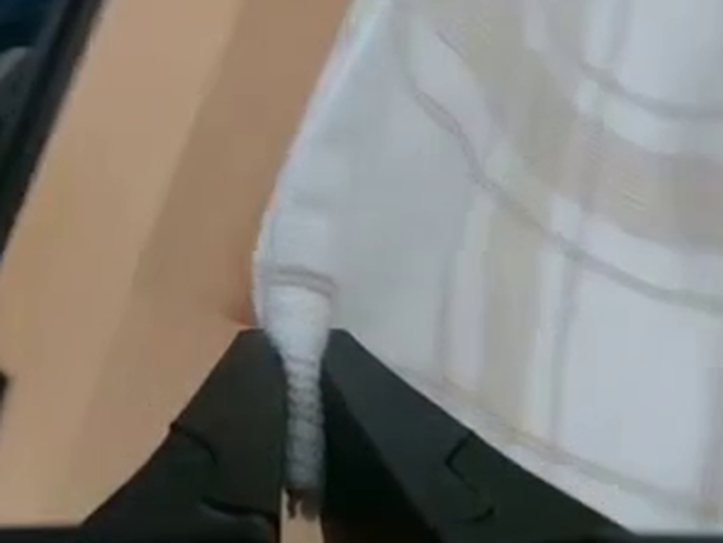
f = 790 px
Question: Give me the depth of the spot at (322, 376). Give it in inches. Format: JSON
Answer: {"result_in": 3.6}

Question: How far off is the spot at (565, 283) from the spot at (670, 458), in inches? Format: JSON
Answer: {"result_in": 1.6}

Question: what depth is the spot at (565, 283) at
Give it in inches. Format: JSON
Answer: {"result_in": 7.1}

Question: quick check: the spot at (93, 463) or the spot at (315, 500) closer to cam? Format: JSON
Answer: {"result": "spot at (315, 500)"}

